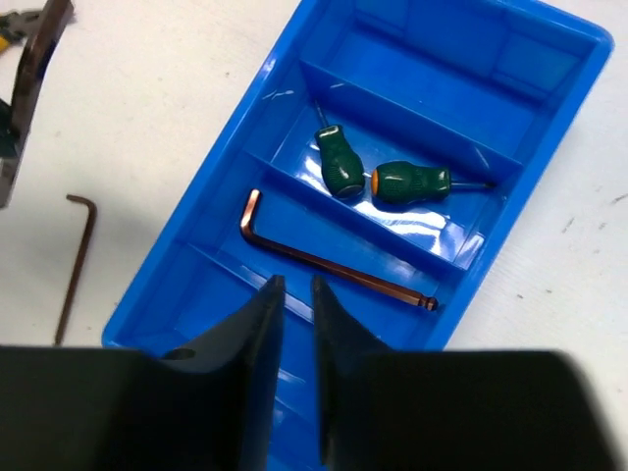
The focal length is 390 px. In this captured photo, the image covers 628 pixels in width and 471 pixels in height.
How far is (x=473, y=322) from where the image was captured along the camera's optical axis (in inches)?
12.04

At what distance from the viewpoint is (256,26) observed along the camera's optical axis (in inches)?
14.52

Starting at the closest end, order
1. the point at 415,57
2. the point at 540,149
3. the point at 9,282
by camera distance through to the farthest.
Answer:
the point at 540,149, the point at 415,57, the point at 9,282

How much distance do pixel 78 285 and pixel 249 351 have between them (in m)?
0.36

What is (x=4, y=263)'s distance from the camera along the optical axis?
382mm

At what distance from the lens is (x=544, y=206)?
0.31 metres

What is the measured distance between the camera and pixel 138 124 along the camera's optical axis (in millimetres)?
376

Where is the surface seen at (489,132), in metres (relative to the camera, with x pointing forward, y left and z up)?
(0.318, -0.146, 0.090)

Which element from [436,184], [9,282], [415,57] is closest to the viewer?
[436,184]

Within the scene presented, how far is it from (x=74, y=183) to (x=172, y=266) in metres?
0.18

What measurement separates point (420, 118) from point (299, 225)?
13.0 centimetres

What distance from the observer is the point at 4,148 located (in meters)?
0.19

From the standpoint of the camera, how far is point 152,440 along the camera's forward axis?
0.04m

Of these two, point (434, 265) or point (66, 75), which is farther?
point (66, 75)

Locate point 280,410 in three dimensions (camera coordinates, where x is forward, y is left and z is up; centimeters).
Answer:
(30.7, 2.8, -13.6)

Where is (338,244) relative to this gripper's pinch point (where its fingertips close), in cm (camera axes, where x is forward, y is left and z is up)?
(17.7, -2.6, 1.4)

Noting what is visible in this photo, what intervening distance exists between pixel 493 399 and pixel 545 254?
320mm

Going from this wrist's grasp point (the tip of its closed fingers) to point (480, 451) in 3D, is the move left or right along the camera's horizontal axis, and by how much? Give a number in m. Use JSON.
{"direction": "right", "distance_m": 0.019}

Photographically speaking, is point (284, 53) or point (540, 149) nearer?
point (540, 149)

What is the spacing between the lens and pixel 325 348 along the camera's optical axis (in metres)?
0.08

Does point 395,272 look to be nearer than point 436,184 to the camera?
No

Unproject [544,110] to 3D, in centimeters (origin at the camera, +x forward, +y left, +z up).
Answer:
(28.8, -17.4, 9.9)

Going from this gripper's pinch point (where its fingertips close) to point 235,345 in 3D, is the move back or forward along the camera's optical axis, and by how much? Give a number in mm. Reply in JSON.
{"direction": "back", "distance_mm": 69}

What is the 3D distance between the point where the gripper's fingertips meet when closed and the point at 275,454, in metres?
0.15

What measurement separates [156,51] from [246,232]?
8.50 inches

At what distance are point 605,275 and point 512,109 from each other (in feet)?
0.49

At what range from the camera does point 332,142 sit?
1.014 ft
